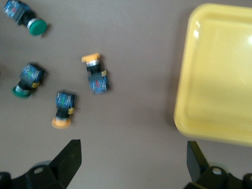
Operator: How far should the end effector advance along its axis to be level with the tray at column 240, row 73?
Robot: 0.212 meters
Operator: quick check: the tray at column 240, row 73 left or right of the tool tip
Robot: right
